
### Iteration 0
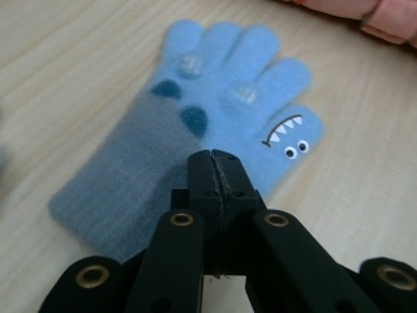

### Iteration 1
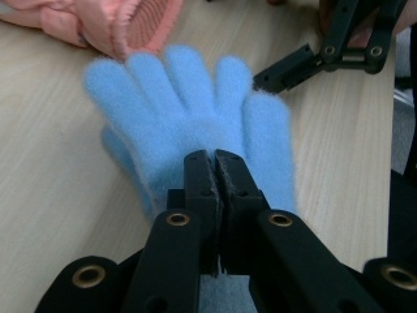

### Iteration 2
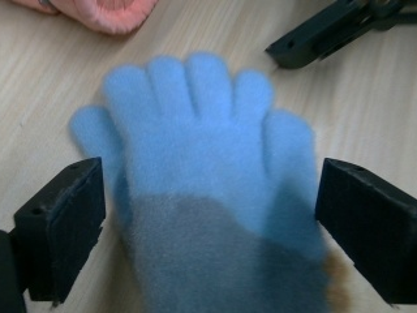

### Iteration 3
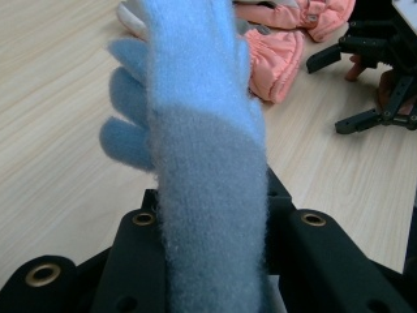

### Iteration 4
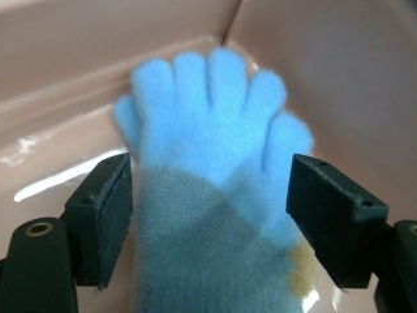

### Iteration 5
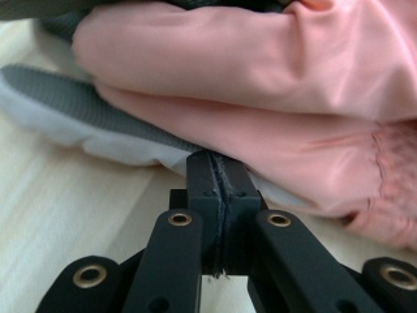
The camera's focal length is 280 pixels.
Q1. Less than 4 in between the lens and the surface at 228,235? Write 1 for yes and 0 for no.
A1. 1

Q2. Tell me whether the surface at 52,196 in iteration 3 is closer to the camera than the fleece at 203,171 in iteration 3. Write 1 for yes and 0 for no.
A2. 0

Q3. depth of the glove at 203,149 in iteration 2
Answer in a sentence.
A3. The camera sees the glove at 203,149 in iteration 2 at a depth of 3.8 in.

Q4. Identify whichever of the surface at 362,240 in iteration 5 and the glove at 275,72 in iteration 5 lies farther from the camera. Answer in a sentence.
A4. Of the surface at 362,240 in iteration 5 and the glove at 275,72 in iteration 5, the camera is farther from the surface at 362,240 in iteration 5.

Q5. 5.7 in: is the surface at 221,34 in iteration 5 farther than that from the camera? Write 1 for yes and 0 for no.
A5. 0

